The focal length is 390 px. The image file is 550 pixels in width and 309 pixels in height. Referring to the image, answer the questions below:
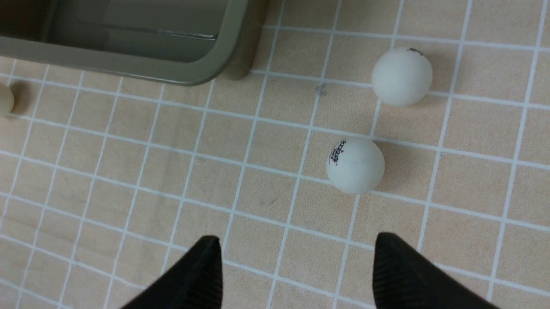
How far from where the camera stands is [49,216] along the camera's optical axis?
37.3 cm

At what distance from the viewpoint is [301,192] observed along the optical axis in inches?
11.93

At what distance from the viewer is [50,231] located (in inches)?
14.58

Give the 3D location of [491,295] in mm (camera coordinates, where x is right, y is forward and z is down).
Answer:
(135, 255, 87)

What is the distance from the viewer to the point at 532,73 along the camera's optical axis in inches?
10.52

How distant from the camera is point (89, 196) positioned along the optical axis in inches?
14.27

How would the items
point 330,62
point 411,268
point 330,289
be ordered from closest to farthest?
1. point 411,268
2. point 330,289
3. point 330,62

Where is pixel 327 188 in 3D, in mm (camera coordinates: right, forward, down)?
(34, 298, 21)

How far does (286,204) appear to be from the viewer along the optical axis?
30.5 cm

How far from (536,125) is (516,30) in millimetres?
69

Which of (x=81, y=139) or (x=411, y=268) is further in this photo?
(x=81, y=139)

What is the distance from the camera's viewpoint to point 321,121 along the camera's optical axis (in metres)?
0.307

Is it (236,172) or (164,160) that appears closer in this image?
(236,172)

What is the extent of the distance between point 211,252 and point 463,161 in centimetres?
22.3

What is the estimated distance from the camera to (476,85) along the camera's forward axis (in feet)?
0.908

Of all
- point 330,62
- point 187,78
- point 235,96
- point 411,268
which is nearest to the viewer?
point 411,268

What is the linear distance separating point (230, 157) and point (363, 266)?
0.449 feet

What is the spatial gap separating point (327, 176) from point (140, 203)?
168 mm

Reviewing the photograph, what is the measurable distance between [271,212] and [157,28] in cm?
20.4

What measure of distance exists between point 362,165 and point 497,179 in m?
0.093

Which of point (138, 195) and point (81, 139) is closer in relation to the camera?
point (138, 195)

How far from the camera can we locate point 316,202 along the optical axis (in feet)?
0.979

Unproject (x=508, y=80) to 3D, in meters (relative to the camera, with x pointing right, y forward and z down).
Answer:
(0.156, 0.271, -0.057)
